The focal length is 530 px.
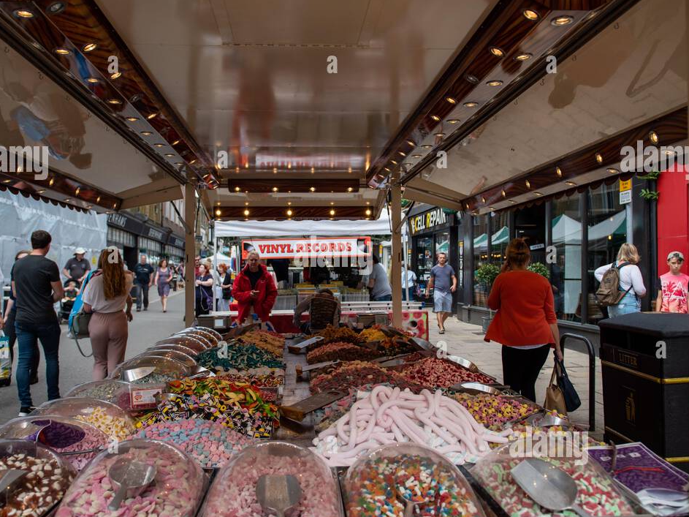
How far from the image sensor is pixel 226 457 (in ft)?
7.55

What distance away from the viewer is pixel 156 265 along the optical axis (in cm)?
4393

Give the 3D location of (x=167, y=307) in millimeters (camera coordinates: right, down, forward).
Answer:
(-7788, 2170, 23250)

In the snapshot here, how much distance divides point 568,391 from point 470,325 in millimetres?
12063

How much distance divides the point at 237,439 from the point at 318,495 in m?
0.86

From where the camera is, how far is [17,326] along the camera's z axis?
5899 millimetres

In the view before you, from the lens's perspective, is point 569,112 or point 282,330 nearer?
point 569,112

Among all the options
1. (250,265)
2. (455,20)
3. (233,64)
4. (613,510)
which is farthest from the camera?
(250,265)

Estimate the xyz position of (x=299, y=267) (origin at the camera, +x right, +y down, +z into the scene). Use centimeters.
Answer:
(-120, 25, 1432)

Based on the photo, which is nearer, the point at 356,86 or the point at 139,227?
the point at 356,86

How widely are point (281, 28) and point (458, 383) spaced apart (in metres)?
2.55

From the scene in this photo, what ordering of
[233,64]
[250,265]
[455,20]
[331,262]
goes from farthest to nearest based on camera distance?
[331,262]
[250,265]
[233,64]
[455,20]

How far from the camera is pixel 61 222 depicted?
17.4m

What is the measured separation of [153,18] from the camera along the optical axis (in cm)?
294

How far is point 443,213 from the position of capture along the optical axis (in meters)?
20.3

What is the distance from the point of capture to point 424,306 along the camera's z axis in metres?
20.3

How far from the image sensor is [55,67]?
3.44 m

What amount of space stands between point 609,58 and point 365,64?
1520 mm

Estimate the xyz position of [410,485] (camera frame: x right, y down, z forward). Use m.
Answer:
(0.23, 0.79, 1.82)

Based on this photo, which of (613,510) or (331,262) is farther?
(331,262)

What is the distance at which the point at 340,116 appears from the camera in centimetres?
494

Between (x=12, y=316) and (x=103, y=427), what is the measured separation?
6102 mm

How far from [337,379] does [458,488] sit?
6.41ft
